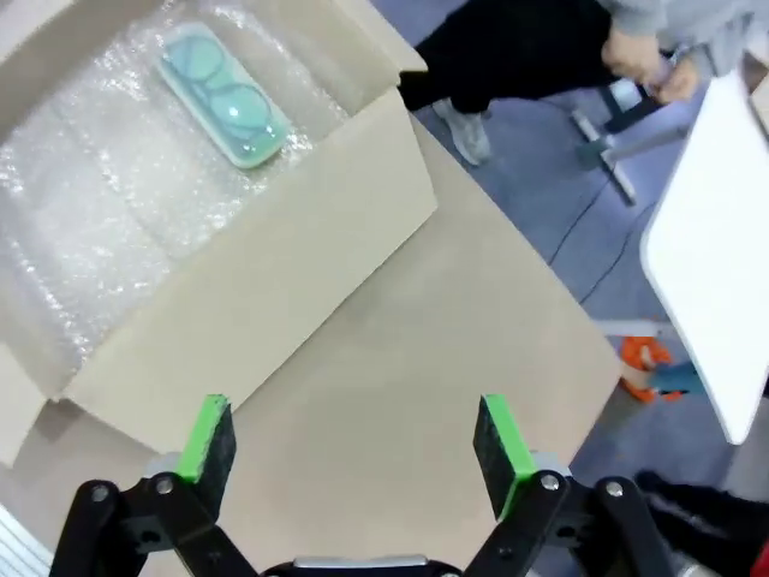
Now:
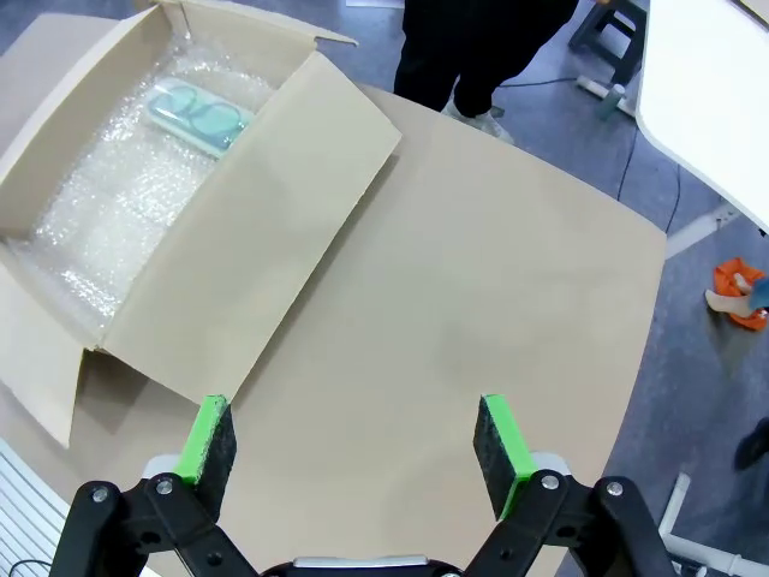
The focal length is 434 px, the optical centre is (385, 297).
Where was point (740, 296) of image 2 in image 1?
[642, 370]
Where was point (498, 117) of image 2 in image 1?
[485, 119]
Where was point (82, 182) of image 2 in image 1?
[56, 119]
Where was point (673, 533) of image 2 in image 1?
hidden
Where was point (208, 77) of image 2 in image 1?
[239, 32]
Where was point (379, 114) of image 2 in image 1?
[427, 179]
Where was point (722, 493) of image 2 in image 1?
hidden
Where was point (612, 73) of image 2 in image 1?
[607, 119]
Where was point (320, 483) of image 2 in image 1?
[262, 530]
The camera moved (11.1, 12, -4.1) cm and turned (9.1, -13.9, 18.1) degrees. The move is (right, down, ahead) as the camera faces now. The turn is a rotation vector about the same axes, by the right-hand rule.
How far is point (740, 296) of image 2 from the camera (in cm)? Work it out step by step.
Same point in image 1: (642, 370)
Lens distortion: too large to triangulate
Depth by eye ≈ 130.9 cm
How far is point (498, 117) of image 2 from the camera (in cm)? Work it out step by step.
Same point in image 1: (485, 119)
Lens distortion: too large to triangulate
Depth by eye ≈ 153.1 cm
